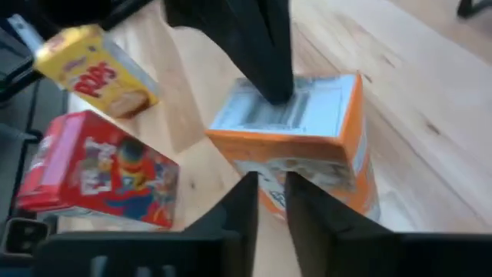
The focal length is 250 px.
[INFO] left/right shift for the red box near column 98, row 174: Left by 13 centimeters.
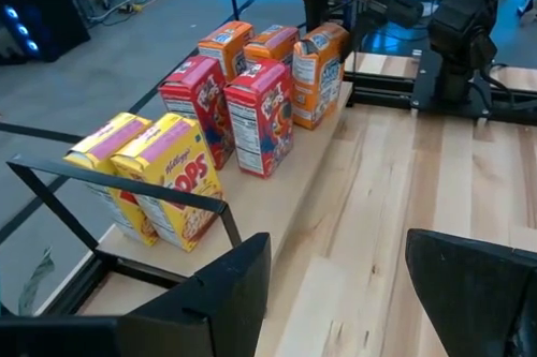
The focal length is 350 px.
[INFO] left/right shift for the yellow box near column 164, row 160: Left by 13 centimeters.
